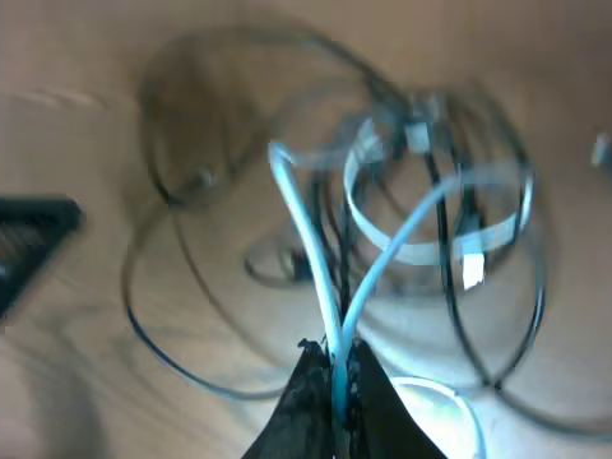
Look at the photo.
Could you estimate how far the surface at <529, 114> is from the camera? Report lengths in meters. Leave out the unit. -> 0.258
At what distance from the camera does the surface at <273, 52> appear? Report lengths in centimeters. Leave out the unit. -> 34.1
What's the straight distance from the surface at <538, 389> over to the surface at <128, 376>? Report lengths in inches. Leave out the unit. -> 13.2
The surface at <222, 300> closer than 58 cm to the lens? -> yes
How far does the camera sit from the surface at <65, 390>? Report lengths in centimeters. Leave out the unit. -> 41.4
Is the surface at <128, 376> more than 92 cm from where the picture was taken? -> no
